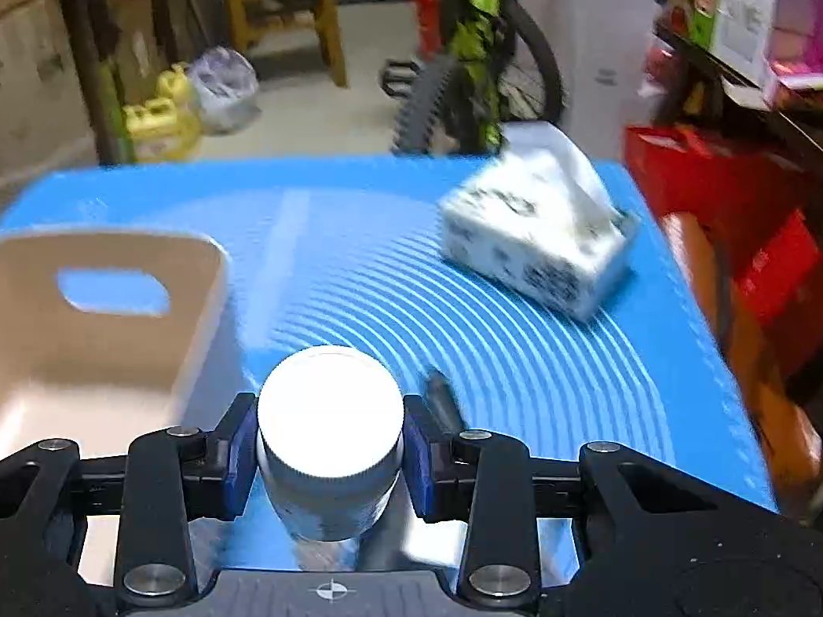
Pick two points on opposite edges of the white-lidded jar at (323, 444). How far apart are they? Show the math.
Real span ≈ 2.9 cm
Edge pixels: (257, 443), (402, 447)
Apparent span = √((402 − 257)² + (447 − 443)²) = 145 px
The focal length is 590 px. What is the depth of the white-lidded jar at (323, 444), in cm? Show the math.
Distance from the camera = focal length × real span ÷ apparent span = 590 × 2.9 ÷ 145 = 11.8 cm
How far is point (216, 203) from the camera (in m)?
0.571
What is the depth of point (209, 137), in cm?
178.7
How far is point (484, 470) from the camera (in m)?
0.086
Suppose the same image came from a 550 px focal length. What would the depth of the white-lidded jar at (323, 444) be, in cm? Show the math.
Distance from the camera = focal length × real span ÷ apparent span = 550 × 2.9 ÷ 145 = 11.0 cm
